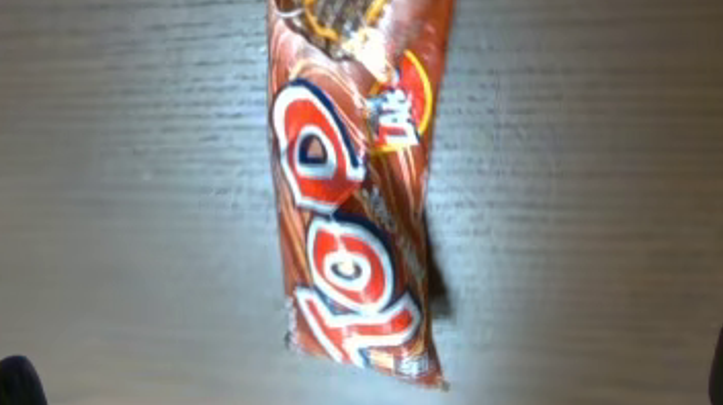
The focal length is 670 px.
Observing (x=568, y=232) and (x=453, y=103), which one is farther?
(x=568, y=232)

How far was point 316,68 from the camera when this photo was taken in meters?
0.14

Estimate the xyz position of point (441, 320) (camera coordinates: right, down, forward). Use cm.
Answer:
(2.6, 3.8, 21.8)

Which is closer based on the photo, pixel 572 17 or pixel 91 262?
pixel 572 17

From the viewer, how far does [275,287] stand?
0.22 m

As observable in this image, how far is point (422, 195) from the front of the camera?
0.18m

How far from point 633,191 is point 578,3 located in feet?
0.19

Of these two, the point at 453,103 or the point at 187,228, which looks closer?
the point at 453,103

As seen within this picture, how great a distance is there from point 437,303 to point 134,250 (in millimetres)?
98

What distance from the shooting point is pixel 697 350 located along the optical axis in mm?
213

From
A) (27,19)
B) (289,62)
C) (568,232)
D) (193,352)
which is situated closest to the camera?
(289,62)

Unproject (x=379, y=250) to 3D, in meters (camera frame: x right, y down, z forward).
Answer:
(0.005, 0.012, 0.172)

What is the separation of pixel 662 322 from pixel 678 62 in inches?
3.49

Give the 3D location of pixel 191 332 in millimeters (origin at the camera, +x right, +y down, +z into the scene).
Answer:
(-59, 45, 235)

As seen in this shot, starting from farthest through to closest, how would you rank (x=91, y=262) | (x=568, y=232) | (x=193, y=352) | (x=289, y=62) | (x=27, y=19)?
(x=193, y=352) → (x=91, y=262) → (x=568, y=232) → (x=27, y=19) → (x=289, y=62)

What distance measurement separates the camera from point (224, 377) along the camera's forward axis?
24.8cm

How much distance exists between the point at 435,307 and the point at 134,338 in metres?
0.11

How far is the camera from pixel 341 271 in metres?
0.17

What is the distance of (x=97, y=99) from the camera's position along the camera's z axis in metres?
0.18

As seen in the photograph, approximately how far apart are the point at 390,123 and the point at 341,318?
6.1cm

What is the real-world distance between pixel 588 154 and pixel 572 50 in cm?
3.1

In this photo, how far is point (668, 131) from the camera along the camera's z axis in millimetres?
168

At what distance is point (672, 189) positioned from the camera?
178mm
